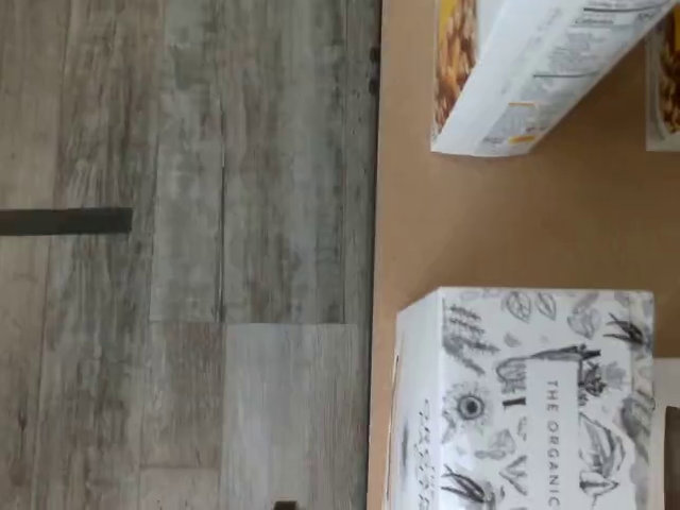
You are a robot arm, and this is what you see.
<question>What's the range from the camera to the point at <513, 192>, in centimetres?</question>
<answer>38.2</answer>
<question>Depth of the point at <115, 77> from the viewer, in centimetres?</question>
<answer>46.7</answer>
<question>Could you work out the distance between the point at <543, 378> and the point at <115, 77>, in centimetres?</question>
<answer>39.9</answer>
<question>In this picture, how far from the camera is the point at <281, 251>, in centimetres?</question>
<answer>45.2</answer>
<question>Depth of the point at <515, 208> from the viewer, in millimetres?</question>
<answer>381</answer>
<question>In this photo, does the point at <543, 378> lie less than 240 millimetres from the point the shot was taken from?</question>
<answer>Yep.</answer>
